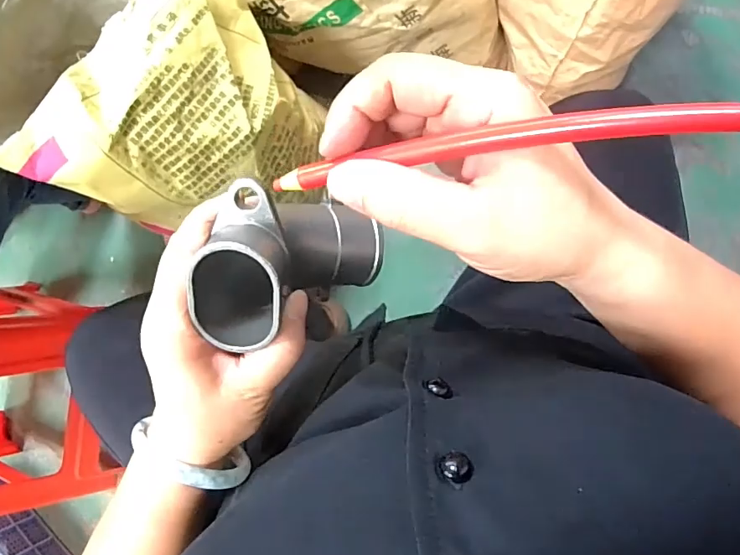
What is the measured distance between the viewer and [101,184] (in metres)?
0.47

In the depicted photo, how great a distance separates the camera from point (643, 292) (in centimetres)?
18.3

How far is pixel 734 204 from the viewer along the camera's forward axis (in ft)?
2.83

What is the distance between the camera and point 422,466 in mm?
153

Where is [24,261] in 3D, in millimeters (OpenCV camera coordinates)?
(-813, -72, 1022)

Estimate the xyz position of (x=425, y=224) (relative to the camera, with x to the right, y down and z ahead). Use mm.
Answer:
(18, -17, 165)

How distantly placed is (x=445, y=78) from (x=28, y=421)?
1193 mm

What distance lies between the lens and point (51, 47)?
1.895 feet

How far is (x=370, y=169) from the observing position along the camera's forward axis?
0.560ft

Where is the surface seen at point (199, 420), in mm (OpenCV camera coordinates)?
(-79, 64, 222)

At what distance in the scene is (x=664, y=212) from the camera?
1.328ft

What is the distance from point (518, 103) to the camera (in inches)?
6.19

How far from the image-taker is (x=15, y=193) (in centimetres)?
54.5
